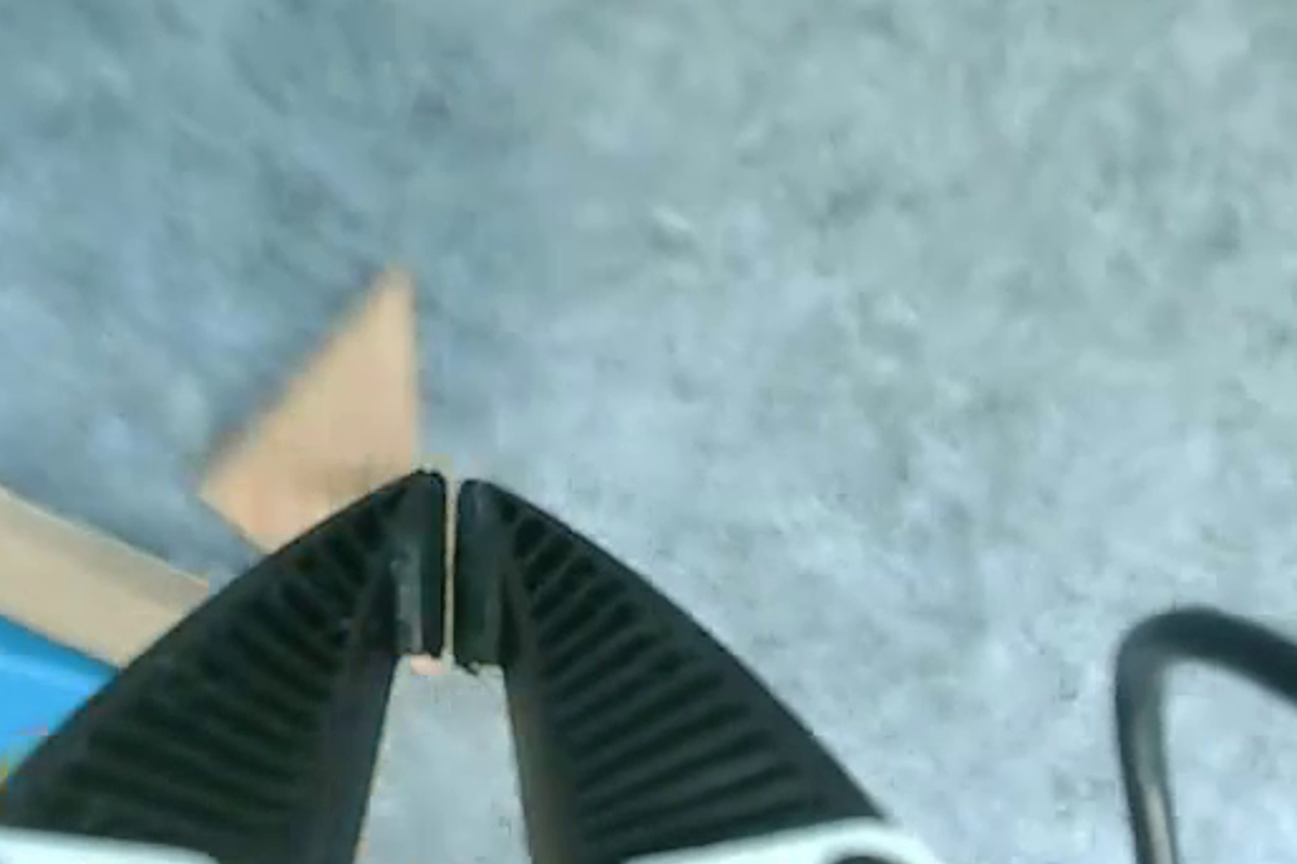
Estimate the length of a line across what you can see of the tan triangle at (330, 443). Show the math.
Real size ≈ 3.0 cm
Endpoints: (245, 534), (414, 354)
Size in the image = sqrt((414 - 245)^2 + (534 - 354)^2) = 247 px
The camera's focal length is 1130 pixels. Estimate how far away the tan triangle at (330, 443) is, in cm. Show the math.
Depth = focal length * real size / size in the image = 1130 * 3.0 / 247 = 13.7 cm
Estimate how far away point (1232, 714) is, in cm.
14.1
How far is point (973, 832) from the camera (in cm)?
14.4
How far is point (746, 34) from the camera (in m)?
0.126
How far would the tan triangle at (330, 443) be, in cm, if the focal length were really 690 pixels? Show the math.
Depth = focal length * real size / size in the image = 690 * 3.0 / 247 = 8.4 cm
